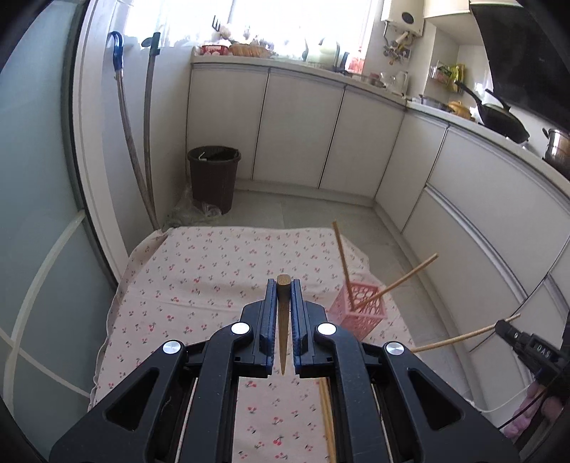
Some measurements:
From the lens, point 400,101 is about 38.0 inches away.
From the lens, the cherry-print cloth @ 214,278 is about 17.3 inches away.
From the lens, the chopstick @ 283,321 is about 4.8 inches away.
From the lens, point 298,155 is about 46.4 inches away.
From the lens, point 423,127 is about 34.9 inches away.
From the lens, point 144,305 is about 13.8 inches away.
